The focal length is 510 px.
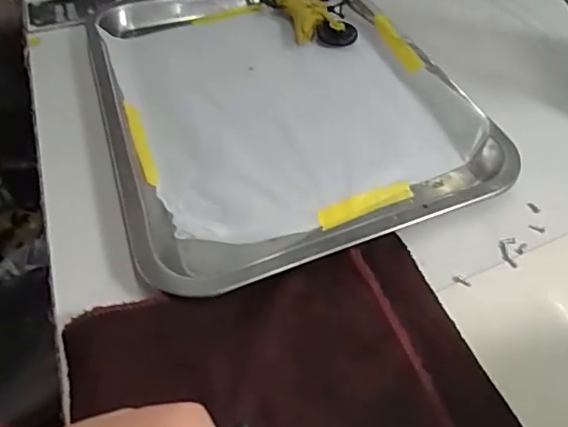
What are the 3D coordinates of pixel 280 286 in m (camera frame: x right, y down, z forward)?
(-0.001, 0.040, 0.294)

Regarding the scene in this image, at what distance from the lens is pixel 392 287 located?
0.296 m

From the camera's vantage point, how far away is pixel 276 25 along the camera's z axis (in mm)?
495

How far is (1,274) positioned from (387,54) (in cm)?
38.0

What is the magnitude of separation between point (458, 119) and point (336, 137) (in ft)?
0.313

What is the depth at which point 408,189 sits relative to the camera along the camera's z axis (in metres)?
0.356

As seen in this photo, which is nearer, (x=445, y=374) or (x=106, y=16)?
(x=445, y=374)

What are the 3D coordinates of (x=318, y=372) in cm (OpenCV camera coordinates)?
(1.9, 8.1, 27.0)

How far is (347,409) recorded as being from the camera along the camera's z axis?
0.260 meters

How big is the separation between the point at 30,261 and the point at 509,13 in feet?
1.668

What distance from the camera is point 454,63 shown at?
0.446 meters

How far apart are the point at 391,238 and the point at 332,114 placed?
0.133 meters

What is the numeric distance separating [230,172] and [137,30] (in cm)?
21.0

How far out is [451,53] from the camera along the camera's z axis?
1.507ft

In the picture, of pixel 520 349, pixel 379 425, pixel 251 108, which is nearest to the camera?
pixel 379 425

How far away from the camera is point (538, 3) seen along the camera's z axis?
465 millimetres

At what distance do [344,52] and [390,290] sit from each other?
256 millimetres

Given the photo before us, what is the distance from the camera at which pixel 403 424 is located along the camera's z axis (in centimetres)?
25.1

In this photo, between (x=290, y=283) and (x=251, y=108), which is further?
(x=251, y=108)

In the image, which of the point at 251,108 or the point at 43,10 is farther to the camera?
the point at 43,10

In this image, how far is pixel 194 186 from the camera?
1.190ft

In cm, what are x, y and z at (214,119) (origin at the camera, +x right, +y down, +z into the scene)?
(-5.4, -7.5, 41.5)

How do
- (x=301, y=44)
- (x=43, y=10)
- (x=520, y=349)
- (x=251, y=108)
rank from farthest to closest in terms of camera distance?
(x=43, y=10) > (x=301, y=44) > (x=251, y=108) > (x=520, y=349)
